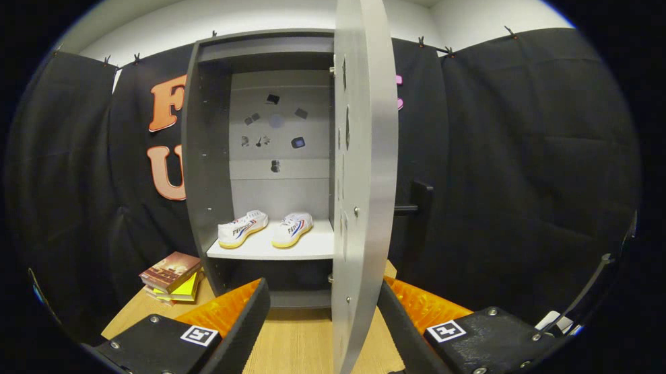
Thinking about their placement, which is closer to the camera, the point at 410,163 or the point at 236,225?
the point at 236,225

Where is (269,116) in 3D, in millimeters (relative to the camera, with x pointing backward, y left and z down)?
(-695, 213, -276)

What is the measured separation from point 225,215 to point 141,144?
2.272ft

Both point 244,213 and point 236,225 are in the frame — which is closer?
point 236,225

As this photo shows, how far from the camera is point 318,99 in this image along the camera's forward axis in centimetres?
70.4

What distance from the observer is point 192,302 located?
58.5 centimetres

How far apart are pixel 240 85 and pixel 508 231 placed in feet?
4.14

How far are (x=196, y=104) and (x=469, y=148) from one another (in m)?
1.09

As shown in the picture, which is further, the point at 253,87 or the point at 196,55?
the point at 253,87

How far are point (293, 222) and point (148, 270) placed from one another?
0.66 meters

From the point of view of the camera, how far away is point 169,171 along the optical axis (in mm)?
805

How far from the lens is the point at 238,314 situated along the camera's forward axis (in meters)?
0.09

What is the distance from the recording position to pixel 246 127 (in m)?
0.69

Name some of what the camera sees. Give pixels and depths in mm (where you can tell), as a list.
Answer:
- cabinet door [362,161]
- shelf [318,251]: 524 mm
- shoe cabinet [207,161]: 514 mm

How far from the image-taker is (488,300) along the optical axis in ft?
2.44

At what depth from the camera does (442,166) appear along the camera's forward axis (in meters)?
1.00

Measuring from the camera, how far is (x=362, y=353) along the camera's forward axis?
43.0 cm

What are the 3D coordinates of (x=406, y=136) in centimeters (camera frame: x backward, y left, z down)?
(-97.3, -34.5, -27.0)
